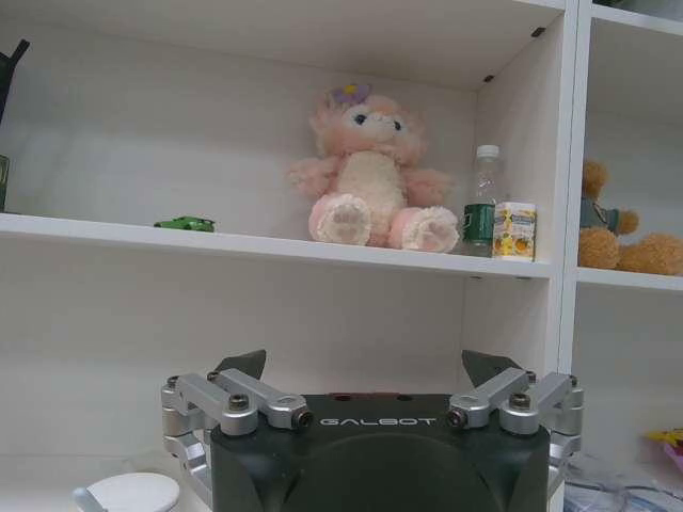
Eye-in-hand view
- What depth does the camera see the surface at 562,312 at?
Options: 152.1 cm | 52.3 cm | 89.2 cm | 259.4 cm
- 52.3 cm
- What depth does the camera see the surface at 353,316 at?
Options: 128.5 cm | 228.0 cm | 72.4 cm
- 72.4 cm
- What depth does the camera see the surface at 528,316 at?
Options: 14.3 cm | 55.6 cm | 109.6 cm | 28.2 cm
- 55.6 cm
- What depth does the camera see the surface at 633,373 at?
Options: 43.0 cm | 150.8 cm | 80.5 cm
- 80.5 cm
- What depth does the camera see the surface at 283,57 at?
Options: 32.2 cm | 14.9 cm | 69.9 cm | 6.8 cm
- 69.9 cm
